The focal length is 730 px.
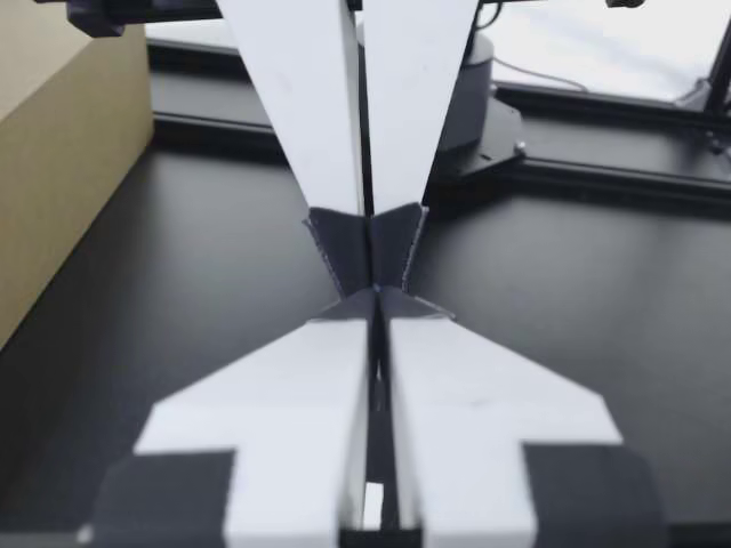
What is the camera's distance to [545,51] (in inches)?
34.52

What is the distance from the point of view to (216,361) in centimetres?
43.0

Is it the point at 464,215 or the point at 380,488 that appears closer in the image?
the point at 380,488

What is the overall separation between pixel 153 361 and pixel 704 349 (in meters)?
0.348

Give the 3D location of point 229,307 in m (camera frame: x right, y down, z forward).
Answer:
(-0.102, 0.024, 0.469)

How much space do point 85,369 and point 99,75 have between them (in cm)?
21.1

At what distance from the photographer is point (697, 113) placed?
2.460ft

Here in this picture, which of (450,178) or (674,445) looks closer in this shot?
(674,445)

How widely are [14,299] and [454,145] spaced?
0.358 meters

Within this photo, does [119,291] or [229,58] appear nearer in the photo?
[119,291]

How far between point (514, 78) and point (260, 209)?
0.388 m

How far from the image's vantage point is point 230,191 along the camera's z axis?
57.7 cm

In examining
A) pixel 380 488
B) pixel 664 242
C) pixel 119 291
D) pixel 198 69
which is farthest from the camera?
pixel 198 69

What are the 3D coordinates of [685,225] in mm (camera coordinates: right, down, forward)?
(244, -37, 598)

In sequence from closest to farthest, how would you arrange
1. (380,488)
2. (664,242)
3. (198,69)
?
(380,488) < (664,242) < (198,69)

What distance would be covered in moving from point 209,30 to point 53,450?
60.6cm

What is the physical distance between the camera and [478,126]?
62.4 cm

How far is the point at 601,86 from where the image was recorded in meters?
0.819

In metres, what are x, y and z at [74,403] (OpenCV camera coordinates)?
(-0.170, 0.073, 0.395)

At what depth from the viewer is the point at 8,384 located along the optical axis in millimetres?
401

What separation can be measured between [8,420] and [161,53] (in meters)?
0.483

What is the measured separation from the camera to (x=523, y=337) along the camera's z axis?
18.53 inches

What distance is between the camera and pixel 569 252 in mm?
551
